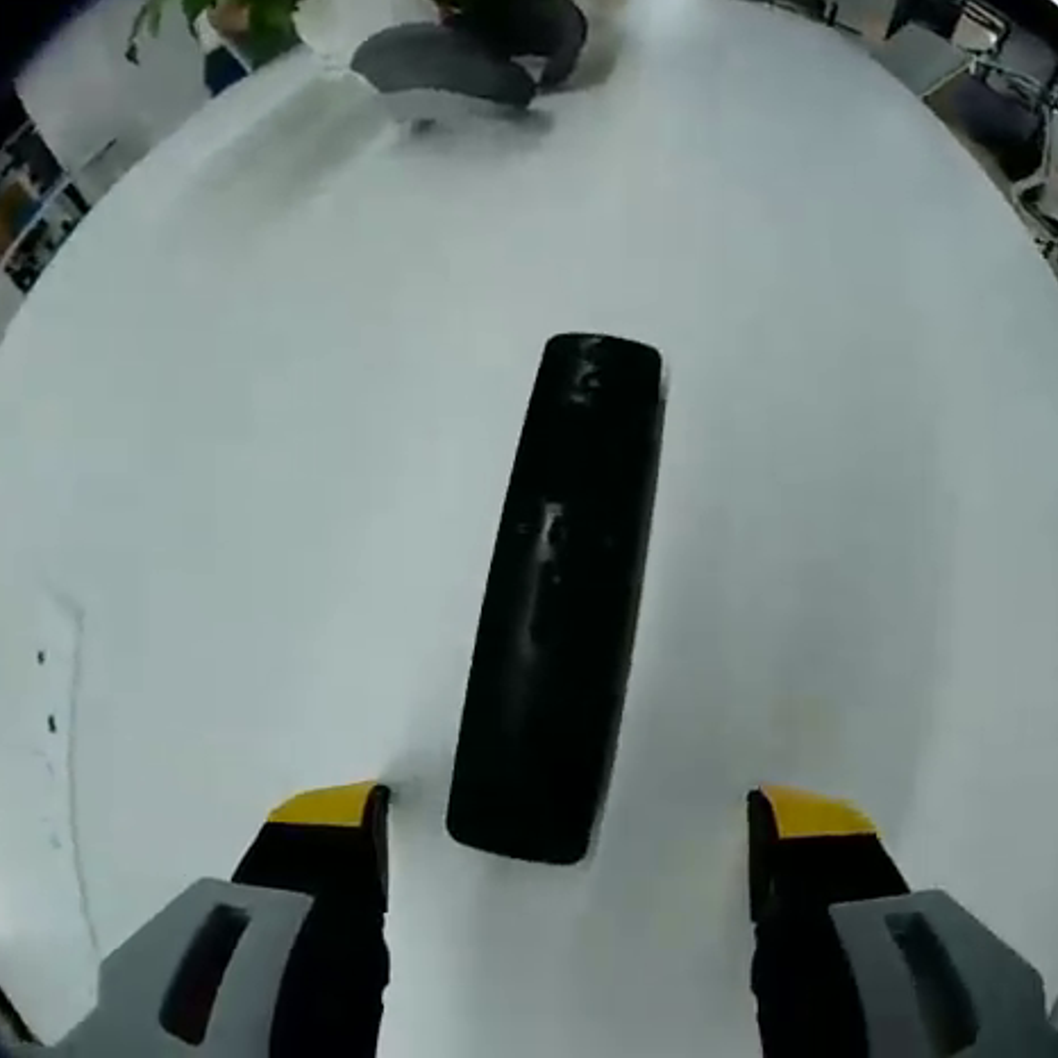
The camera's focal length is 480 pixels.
Q: Which is nearer in depth, the black remote or the white table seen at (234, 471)?
A: the black remote
